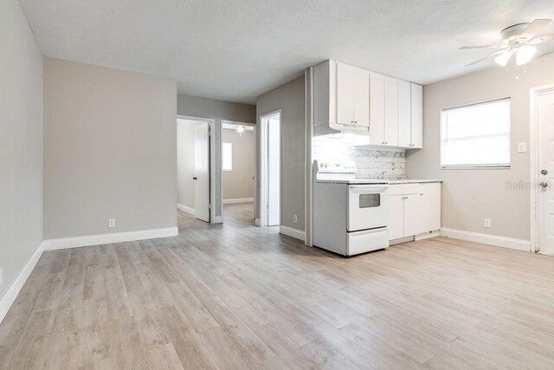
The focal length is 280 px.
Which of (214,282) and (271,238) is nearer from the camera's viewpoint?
(214,282)

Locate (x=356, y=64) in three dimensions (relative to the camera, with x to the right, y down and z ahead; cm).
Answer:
(106, -162, 381)

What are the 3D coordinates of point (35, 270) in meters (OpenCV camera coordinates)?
(-2.43, 0.86, 2.86)

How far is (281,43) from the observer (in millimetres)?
3197

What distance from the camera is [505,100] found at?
3.82m

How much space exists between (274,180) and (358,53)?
8.87ft

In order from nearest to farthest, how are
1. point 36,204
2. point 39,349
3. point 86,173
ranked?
point 39,349 → point 36,204 → point 86,173

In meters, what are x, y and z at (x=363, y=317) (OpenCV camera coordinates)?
(0.59, 0.91, 1.95)

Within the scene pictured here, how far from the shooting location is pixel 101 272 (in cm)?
282

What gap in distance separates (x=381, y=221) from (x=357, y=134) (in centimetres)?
122

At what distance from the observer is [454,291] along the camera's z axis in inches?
93.5

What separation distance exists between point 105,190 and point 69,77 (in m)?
1.53

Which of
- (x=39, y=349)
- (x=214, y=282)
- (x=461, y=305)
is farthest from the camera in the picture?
(x=214, y=282)

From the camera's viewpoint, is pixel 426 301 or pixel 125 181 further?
pixel 125 181

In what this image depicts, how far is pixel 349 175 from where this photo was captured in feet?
14.3

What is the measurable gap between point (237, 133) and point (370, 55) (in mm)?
6882

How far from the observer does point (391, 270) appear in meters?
2.89

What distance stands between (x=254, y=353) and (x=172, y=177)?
11.2 feet

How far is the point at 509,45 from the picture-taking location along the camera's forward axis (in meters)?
2.93

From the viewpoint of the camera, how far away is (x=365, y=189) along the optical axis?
3.45 metres

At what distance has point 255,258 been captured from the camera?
130 inches

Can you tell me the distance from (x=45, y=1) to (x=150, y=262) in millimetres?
2602

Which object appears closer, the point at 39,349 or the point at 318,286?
the point at 39,349
